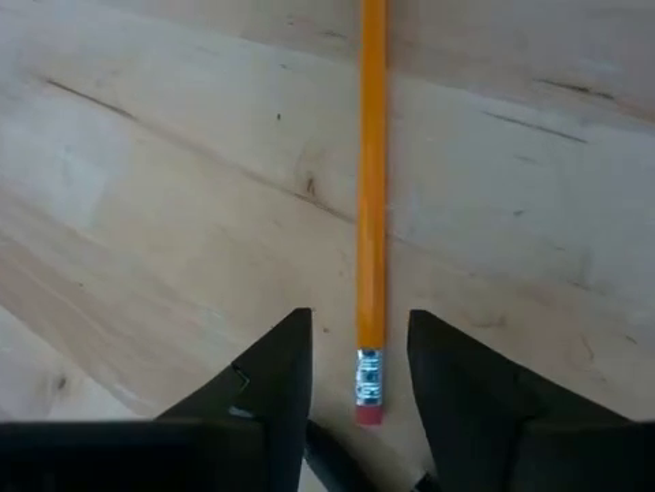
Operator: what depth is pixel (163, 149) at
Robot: It's roughly 161 mm from the lens.
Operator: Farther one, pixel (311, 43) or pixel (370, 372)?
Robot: My answer is pixel (311, 43).
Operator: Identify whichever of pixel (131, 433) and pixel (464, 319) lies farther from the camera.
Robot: Pixel (464, 319), by depth.
